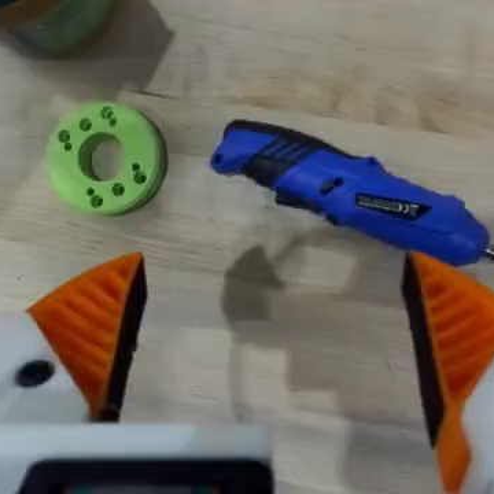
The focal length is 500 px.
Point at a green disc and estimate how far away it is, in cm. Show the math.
Pixel: (102, 122)
Edges: (48, 159), (165, 159)
Span in the image = 165 − 48 = 117 px
Physical span ≈ 9.1 cm
Depth = focal length × physical span ÷ span in the image = 500 × 9.1 ÷ 117 = 38.9 cm
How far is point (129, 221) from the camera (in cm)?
40.2
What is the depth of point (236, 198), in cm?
39.5
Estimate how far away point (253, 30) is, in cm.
39.9
